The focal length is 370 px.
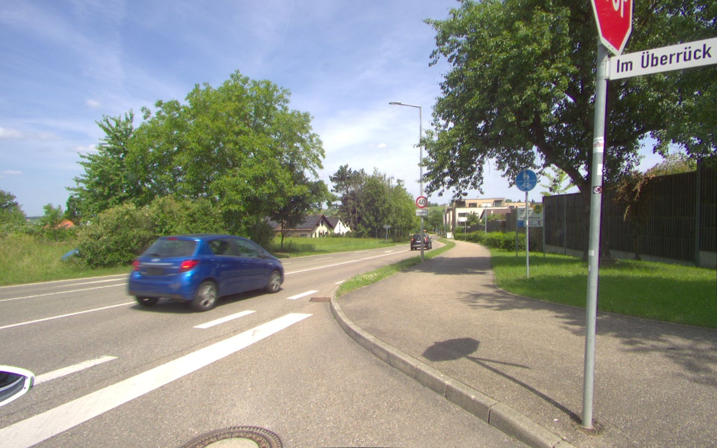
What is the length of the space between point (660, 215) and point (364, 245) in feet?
117

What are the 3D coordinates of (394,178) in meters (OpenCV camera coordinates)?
(7.17, -10.16, 73.69)

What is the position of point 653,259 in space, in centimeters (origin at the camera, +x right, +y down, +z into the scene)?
(1180, 111, 1470)

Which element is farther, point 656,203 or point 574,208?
point 574,208

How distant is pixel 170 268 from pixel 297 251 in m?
23.8

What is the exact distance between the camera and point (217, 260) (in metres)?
7.62

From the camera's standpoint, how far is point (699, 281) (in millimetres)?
8375

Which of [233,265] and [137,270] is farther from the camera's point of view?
[233,265]

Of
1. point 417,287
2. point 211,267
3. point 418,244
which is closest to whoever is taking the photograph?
point 211,267

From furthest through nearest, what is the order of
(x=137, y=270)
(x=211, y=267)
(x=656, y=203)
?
(x=656, y=203)
(x=211, y=267)
(x=137, y=270)

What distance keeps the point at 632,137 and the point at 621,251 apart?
722 cm

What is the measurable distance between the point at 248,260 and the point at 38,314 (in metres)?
3.89

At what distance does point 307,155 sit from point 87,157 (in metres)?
14.3

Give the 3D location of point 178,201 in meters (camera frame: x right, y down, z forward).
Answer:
(-11.26, -1.79, 22.91)

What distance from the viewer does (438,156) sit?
39.0 feet

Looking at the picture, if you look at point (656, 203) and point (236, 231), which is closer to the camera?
point (656, 203)

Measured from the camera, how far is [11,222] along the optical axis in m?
38.6

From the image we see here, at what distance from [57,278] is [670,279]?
1804 cm

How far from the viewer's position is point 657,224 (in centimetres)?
1444

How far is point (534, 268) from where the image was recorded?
11820 millimetres

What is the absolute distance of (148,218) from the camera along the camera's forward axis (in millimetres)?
17152

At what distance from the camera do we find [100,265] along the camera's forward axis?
47.3 feet

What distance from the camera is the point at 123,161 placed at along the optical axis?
24.9 metres
